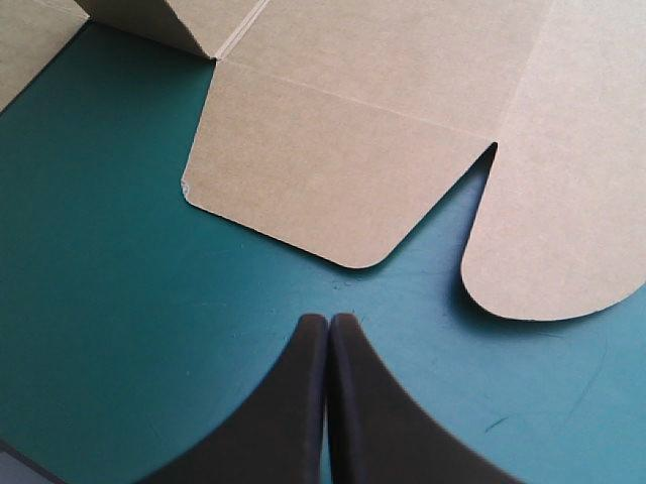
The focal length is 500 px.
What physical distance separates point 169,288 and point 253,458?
203 millimetres

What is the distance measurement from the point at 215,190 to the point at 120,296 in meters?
0.074

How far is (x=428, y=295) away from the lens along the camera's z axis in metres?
0.248

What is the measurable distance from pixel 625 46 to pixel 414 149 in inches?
6.25

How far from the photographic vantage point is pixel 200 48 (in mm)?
319

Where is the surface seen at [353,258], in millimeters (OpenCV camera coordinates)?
(16, 21, 257)

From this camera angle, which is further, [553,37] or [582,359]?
[553,37]

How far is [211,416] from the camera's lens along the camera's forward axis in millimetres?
226

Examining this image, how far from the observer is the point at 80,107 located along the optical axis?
31.2cm

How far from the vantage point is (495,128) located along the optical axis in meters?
0.289

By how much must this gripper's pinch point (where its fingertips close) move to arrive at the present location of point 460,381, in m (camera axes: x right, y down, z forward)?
(0.062, 0.042, 0.107)

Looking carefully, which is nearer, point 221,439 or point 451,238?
point 221,439

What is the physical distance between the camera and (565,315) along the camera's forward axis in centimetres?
23.6

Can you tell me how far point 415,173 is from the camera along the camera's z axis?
0.915 ft

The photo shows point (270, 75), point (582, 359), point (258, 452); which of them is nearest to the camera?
point (258, 452)

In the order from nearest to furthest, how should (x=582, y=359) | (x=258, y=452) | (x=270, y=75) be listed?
(x=258, y=452)
(x=582, y=359)
(x=270, y=75)

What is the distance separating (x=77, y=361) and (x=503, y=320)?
0.671 feet

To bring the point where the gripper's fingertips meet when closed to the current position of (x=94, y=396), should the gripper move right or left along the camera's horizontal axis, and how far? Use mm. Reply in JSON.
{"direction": "left", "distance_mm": 106}

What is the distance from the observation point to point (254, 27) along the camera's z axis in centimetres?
33.8

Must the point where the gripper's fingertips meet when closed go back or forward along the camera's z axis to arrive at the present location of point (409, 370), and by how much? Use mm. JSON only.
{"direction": "forward", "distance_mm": 109}

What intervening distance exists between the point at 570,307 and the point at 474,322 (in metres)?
0.045

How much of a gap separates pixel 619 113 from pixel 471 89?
83 mm

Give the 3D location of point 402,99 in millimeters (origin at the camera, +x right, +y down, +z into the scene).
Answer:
(49, -73, 304)

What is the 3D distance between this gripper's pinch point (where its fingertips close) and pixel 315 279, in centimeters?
13.2

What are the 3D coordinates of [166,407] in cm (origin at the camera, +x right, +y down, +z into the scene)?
(-7.1, 8.6, 22.8)

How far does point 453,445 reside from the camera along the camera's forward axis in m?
0.069

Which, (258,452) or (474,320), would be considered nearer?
(258,452)
